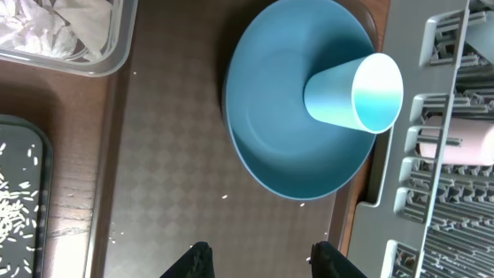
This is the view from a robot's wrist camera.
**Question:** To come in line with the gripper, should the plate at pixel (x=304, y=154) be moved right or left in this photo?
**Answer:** Left.

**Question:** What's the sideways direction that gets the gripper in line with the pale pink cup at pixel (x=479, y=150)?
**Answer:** Right.

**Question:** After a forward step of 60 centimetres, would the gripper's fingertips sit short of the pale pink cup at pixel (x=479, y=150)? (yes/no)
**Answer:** No.

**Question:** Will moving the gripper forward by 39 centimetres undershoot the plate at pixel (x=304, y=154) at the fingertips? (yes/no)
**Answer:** No.

